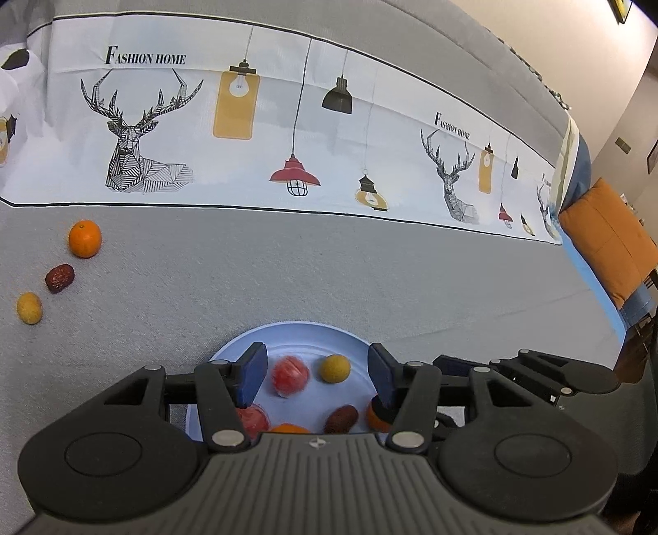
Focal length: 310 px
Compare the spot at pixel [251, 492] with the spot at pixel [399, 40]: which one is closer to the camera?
spot at pixel [251, 492]
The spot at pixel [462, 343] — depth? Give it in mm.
363
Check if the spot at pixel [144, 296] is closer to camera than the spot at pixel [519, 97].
Yes
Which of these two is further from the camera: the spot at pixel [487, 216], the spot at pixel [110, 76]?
spot at pixel [487, 216]
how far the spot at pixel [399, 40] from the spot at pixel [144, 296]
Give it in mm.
586
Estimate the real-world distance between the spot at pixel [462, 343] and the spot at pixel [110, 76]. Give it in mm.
616
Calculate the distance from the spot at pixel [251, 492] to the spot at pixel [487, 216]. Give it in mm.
793
